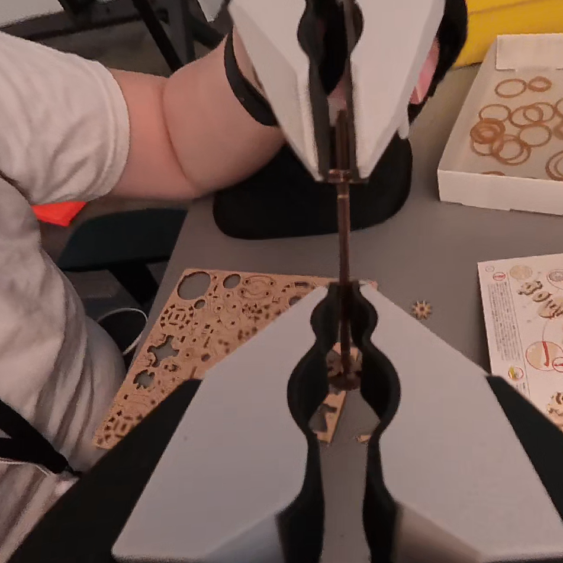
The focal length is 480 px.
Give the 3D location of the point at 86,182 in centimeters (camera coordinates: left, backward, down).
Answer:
(15.3, -42.7, -7.7)

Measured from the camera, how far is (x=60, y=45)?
2999mm

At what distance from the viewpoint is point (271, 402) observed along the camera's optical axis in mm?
89

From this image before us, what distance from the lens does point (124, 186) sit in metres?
0.455

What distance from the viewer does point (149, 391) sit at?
377mm

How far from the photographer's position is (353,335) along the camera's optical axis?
13.1 centimetres

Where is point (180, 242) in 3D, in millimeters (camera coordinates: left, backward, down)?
(90, -477, -33)

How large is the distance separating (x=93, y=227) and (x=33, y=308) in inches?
14.07

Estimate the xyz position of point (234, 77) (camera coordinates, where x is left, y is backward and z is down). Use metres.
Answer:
(0.026, -0.333, -0.130)

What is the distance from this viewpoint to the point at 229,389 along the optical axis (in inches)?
3.67

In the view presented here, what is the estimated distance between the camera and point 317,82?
12.9cm

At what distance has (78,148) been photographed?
0.408 metres

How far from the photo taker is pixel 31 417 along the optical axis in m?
0.393

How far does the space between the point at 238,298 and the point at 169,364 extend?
0.076 m
